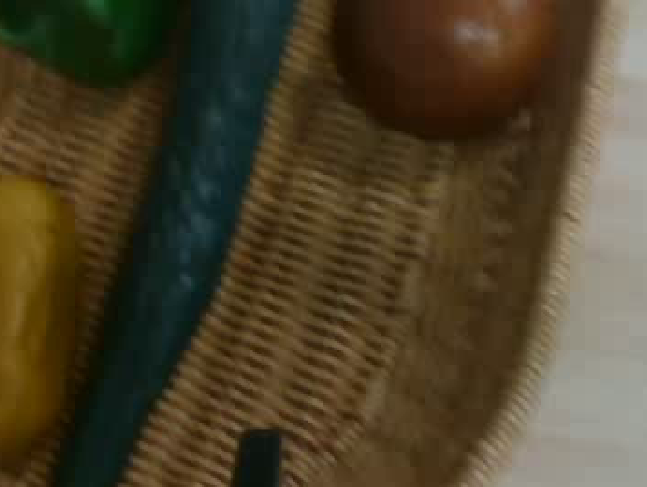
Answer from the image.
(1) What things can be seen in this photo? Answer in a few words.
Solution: Cucumber, tomato, green pepper, yellow vegetable, wicker basket, black gripper tip
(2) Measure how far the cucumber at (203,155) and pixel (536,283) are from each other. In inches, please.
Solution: ~4.8 in
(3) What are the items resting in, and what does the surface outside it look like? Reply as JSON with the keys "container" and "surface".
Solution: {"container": "woven wicker basket", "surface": "pale, light-coloured surface"}
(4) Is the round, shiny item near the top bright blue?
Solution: No, it's reddish-brown.
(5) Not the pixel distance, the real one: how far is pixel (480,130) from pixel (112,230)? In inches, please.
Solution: ~5.5 in
